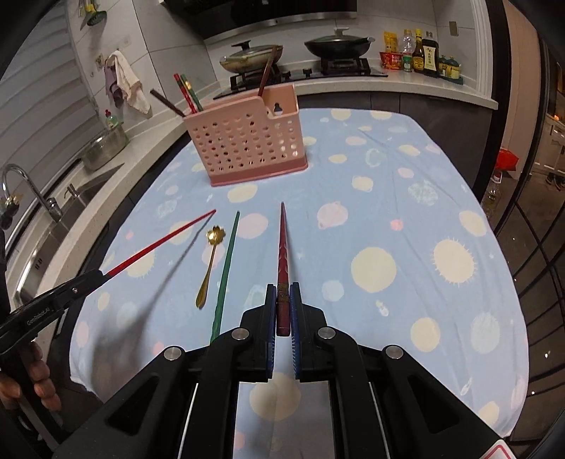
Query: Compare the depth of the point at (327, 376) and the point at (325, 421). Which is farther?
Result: the point at (325, 421)
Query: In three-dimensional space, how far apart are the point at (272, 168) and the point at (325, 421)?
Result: about 363 millimeters
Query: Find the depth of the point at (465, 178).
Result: about 811 millimeters
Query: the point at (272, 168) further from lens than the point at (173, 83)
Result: no
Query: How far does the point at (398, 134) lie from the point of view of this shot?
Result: about 406 millimeters
